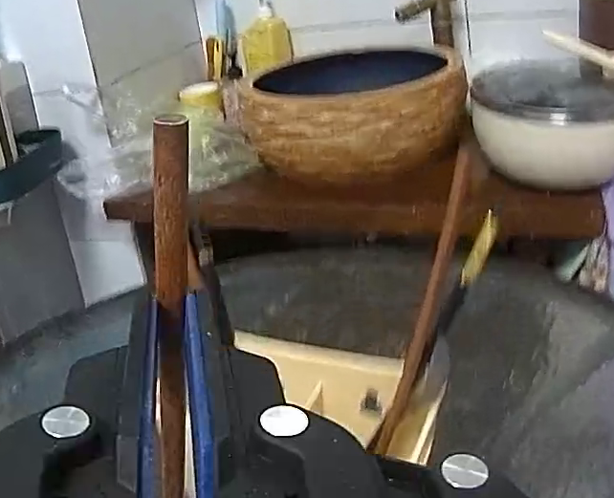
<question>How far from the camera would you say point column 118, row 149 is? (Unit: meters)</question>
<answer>0.957 m.</answer>
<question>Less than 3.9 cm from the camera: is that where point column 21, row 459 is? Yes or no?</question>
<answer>No.</answer>
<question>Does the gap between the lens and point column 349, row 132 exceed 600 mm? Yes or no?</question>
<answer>Yes.</answer>
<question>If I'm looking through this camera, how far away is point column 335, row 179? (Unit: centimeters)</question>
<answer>87.9 cm.</answer>
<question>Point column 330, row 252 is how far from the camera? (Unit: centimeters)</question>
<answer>73.6 cm.</answer>
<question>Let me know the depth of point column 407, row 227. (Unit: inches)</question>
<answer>31.8 in.</answer>
